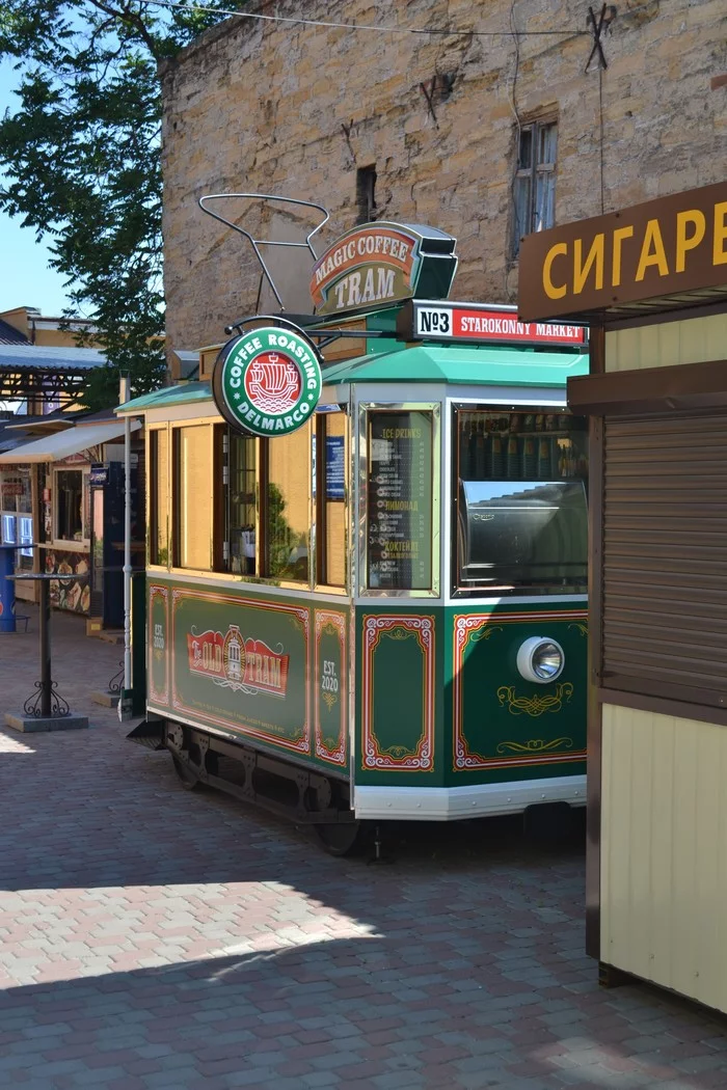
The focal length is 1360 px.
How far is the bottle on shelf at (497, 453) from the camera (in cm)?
708.6
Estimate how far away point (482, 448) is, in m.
7.039
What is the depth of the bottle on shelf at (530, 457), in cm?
719.5
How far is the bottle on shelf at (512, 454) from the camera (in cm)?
712.9
